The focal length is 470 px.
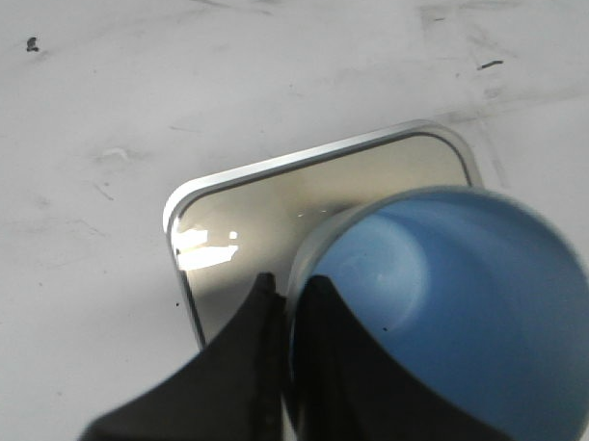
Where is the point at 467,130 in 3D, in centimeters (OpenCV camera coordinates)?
(9.2, -4.8, 25.0)

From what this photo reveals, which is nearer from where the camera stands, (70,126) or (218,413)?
(218,413)

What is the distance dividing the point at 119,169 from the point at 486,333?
0.592 feet

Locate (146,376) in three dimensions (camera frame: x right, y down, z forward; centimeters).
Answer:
(-7.2, 7.6, 23.6)

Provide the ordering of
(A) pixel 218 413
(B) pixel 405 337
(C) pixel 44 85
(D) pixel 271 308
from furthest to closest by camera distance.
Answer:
(C) pixel 44 85
(B) pixel 405 337
(D) pixel 271 308
(A) pixel 218 413

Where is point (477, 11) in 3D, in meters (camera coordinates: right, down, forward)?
(0.099, -0.113, 0.253)

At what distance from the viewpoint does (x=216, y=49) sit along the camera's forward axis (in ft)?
0.79

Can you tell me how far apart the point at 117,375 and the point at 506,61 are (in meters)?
0.26

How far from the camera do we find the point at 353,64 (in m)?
0.25

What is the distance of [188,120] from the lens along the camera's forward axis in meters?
0.24

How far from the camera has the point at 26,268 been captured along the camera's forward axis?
23.2 cm

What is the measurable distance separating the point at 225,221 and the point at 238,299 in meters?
0.03

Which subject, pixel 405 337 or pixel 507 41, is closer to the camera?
pixel 405 337

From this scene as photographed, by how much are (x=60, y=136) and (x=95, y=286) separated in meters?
0.08

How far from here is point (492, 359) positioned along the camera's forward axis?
15.5 cm

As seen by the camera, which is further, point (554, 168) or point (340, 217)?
point (554, 168)

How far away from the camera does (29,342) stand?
0.760 feet

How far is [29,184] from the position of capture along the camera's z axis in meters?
0.23

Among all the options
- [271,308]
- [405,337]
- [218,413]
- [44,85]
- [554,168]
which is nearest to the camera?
[218,413]

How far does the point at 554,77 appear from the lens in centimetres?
25.6

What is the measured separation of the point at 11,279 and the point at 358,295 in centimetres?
16.7

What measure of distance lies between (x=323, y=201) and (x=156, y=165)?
0.09m

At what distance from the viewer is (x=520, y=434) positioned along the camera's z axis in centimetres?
13.6
